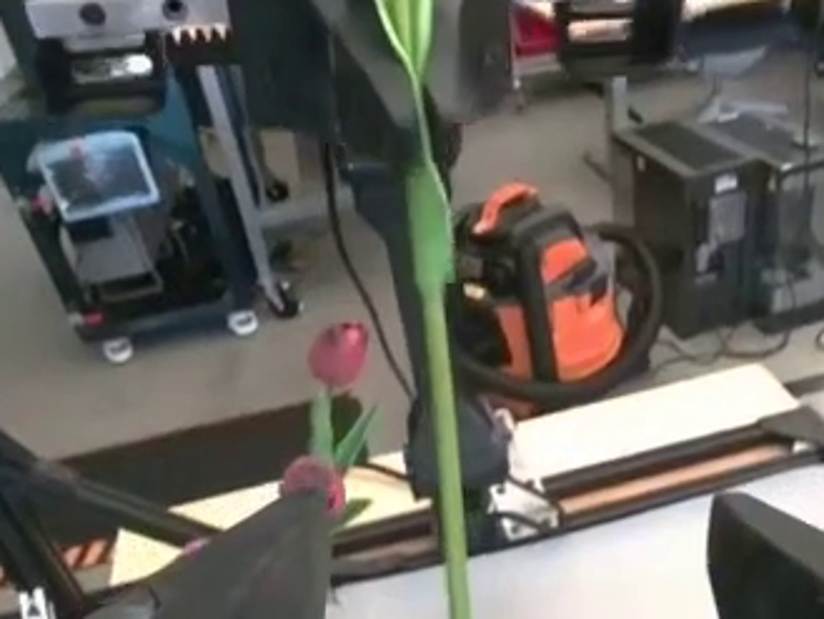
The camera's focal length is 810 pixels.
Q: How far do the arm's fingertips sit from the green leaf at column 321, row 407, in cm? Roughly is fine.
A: 45
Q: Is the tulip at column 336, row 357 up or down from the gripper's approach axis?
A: down
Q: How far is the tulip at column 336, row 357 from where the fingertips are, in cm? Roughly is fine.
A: 43
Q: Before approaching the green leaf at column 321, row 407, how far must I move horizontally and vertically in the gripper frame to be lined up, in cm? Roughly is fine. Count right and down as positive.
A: (-10, 15)
